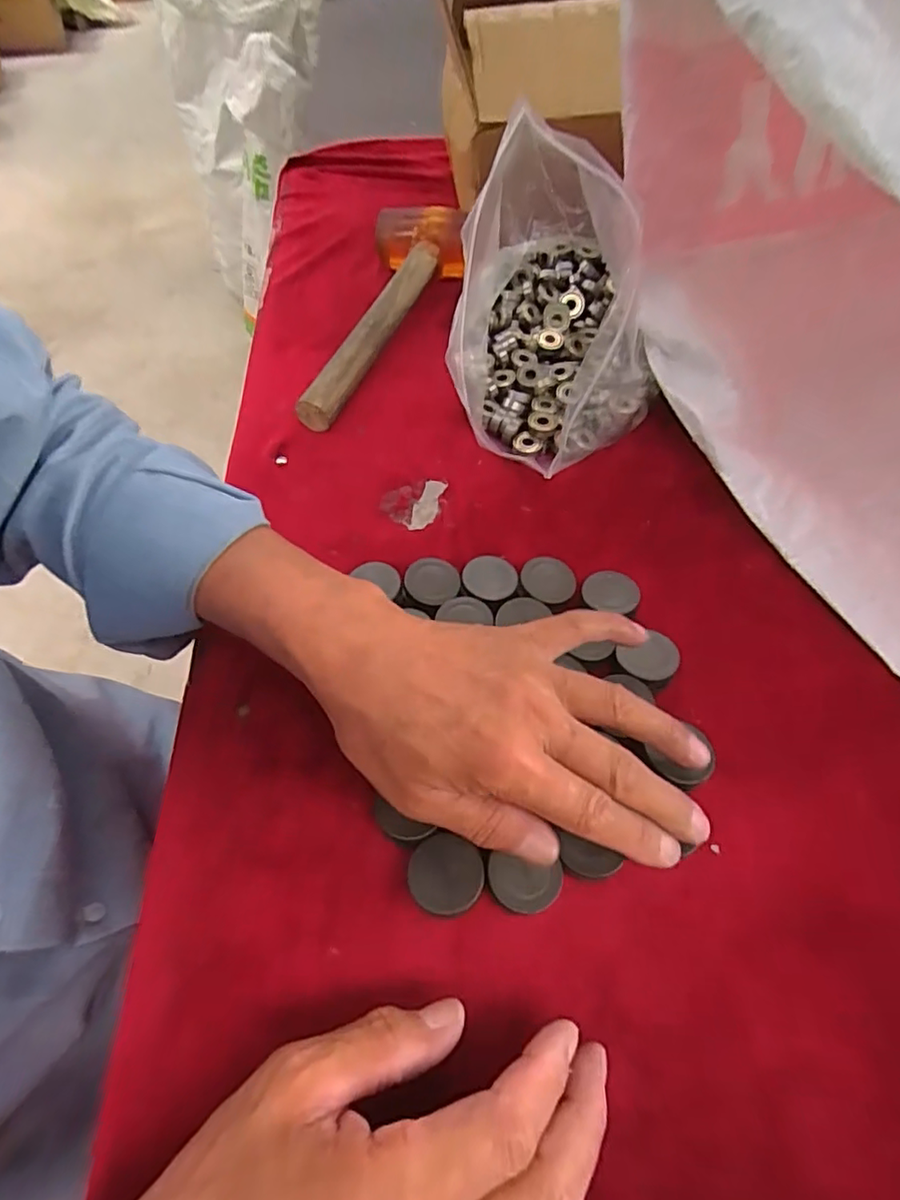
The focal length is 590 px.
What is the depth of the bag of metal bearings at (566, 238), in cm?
42.0
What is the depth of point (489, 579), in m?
0.346
